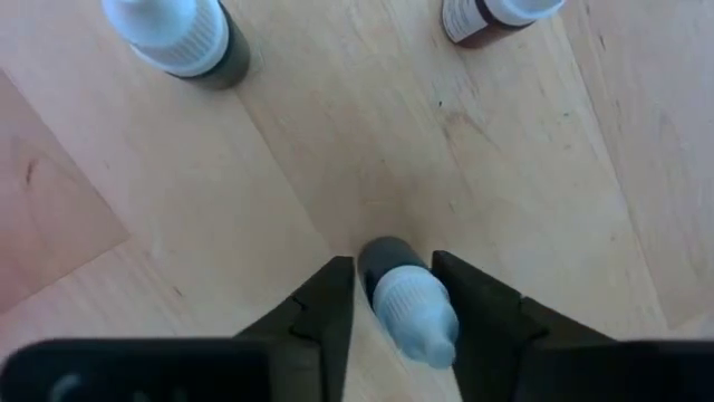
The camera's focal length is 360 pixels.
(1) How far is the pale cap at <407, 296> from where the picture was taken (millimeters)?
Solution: It's 79 millimetres away.
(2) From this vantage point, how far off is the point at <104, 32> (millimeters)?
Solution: The camera is 95 millimetres from the point at <104, 32>.
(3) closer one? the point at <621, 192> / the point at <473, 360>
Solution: The point at <473, 360> is nearer.
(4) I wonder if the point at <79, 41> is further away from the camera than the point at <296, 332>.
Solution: yes
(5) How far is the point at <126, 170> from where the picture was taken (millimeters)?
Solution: About 102 millimetres from the camera.
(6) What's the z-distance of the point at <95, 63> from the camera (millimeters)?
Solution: Roughly 96 millimetres from the viewpoint.
